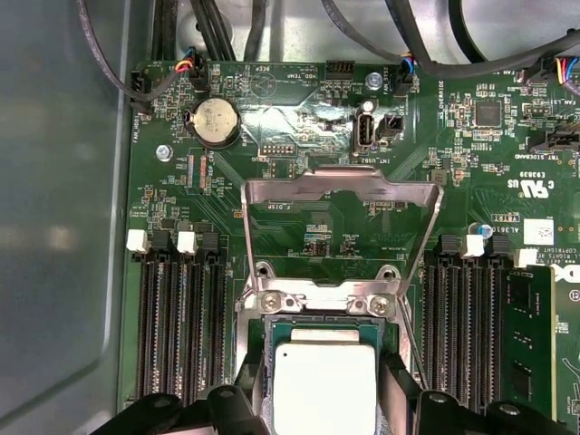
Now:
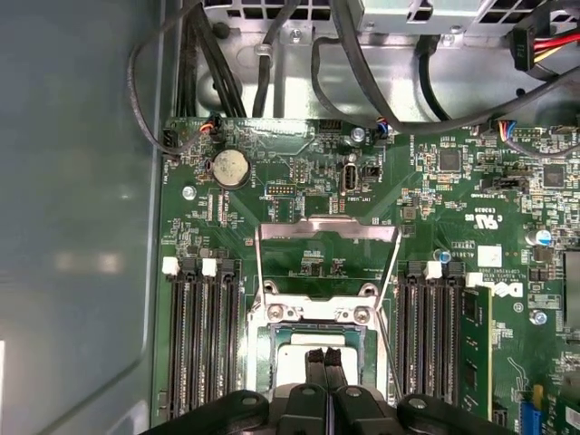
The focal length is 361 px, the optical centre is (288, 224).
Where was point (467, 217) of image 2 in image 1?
[510, 183]
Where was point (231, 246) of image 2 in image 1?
[216, 218]
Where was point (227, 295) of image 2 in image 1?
[210, 280]
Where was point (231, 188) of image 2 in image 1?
[216, 146]
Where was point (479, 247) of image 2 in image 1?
[526, 221]
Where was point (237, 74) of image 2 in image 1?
[227, 15]
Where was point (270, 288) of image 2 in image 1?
[264, 271]
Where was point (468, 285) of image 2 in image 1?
[517, 265]
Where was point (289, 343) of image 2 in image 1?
[289, 340]
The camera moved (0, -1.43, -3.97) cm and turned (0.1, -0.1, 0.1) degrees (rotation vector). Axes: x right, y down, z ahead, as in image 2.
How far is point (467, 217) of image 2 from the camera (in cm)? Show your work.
Match in image 1: (510, 183)
Lens distortion: small
Without the rotation = (510, 183) rotated by (-0.1, 0.1, -0.1) degrees = (511, 183)
Shift in x = 511 - 467 = 44 px
Pixels from centre = 511 - 288 = 223 px
Depth = (focal length * move right - pixels from centre * move ahead) / shift = (361 * 0 - 223 * (-3.97)) / 44 = (0 - (-885.31)) / 44 = 885.31 / 44 = 20.1 cm
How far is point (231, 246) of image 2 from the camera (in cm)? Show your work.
Match in image 1: (216, 218)
Lens distortion: small
Without the rotation = (216, 218) rotated by (-0.1, 0.1, -0.1) degrees = (217, 219)
Shift in y = 219 - 246 = -27 px
Pixels from centre = 219 - 224 = -5 px
Depth = (focal length * move down - pixels from centre * move ahead) / shift = (361 * (-1.43) - (-5) * (-3.97)) / (-27) = (-516.23 - 19.85) / (-27) = -536.08 / (-27) = 19.9 cm
